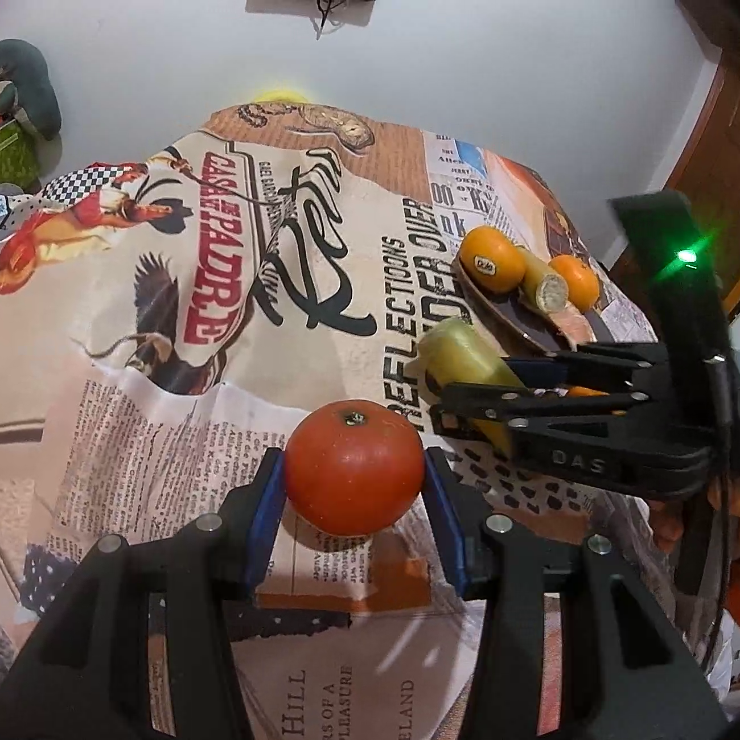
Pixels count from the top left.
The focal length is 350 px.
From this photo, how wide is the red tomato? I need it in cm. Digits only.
4.4
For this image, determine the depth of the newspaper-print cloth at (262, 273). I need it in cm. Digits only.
21.1
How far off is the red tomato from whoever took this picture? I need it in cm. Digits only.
10.1
